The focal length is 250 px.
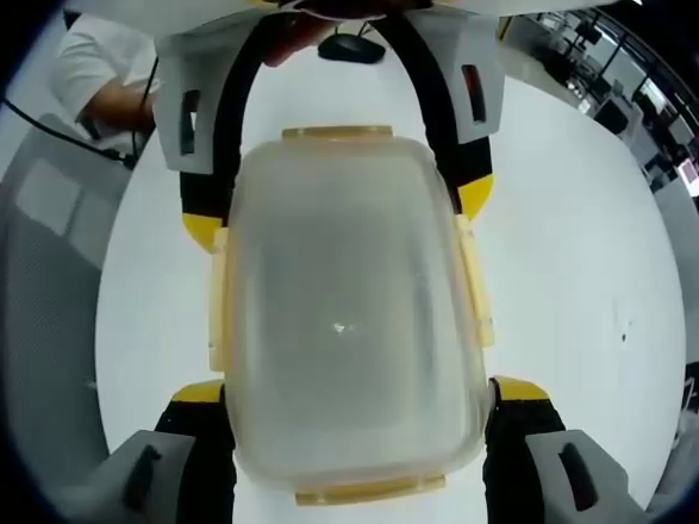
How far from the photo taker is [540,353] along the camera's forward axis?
15.8 cm

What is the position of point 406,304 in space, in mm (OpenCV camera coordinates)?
(32, 24, 139)

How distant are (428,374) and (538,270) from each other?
5.99 inches

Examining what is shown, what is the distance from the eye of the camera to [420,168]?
15.9 centimetres

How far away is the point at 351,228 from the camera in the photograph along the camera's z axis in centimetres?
15.4

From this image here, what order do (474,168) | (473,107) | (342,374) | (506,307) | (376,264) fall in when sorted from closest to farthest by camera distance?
(473,107), (474,168), (342,374), (376,264), (506,307)

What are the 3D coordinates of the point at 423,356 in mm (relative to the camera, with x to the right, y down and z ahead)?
(41, 53, 129)

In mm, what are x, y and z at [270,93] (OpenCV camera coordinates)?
(-97, -203, 244)

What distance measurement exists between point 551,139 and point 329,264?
393mm

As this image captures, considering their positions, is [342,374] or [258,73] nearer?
[342,374]

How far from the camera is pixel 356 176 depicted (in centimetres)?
16.1

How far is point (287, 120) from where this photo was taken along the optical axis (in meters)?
0.224

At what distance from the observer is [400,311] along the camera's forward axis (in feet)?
0.453

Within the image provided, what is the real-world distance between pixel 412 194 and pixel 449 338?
9.3cm

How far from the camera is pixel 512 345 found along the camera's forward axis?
16.1 centimetres

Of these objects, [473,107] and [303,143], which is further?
[303,143]

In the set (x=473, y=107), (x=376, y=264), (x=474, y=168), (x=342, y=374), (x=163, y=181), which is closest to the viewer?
(x=473, y=107)

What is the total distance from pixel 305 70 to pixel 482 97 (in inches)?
11.86

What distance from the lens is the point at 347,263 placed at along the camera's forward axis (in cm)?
14.7

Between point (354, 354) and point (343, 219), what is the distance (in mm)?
81

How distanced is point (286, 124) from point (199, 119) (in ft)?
0.605

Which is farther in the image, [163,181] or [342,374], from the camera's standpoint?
[163,181]

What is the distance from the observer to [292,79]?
0.256 metres
